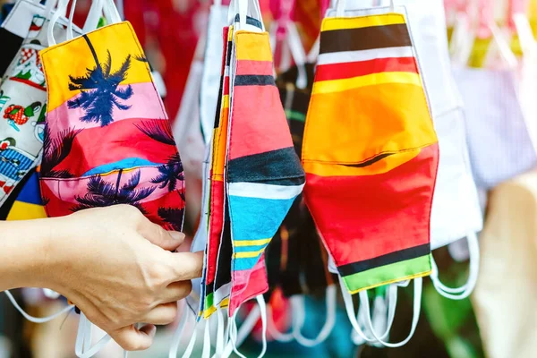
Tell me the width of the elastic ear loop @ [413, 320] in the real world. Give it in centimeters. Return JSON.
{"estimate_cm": 5.0}
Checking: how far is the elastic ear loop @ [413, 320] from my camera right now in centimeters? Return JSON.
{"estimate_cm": 59.5}
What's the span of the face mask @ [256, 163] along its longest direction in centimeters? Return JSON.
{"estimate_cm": 21.1}
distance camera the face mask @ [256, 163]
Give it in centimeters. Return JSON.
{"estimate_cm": 51.4}
